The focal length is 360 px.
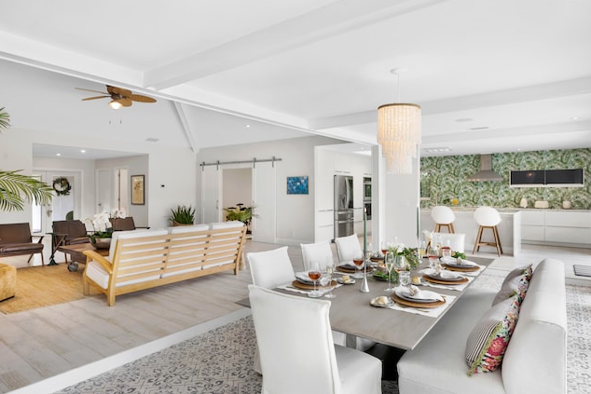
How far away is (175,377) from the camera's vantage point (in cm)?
257

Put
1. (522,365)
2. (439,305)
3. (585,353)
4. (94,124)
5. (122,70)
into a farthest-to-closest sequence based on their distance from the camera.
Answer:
(94,124)
(122,70)
(585,353)
(439,305)
(522,365)

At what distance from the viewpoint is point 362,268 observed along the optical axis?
3.03 metres

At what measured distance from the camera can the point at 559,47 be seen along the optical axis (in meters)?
2.96

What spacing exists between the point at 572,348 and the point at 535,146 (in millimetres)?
6590

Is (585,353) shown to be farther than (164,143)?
No

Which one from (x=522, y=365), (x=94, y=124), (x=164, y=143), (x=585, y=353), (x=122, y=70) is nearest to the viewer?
(x=522, y=365)

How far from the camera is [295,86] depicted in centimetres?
403

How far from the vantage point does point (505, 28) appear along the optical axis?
102 inches

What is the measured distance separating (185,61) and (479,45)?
2485mm

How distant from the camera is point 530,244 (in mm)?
8902

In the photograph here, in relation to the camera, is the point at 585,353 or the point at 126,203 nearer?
the point at 585,353

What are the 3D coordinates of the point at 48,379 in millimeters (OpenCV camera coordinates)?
(-1675, 1241, 2432)

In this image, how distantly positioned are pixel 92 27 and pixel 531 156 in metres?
10.0

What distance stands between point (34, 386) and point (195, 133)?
8.01 m

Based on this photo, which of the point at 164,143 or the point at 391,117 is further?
the point at 164,143

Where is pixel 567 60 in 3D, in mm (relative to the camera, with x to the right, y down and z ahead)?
(2449, -1235, 3234)

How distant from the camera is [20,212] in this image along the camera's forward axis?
6.76 meters

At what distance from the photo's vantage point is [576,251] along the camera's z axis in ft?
25.5

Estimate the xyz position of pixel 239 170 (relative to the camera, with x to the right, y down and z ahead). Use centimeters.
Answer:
(-191, -89, 1215)

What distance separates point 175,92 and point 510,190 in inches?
358

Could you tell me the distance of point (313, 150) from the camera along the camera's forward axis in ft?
27.1

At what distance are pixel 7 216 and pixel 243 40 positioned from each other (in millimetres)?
6436
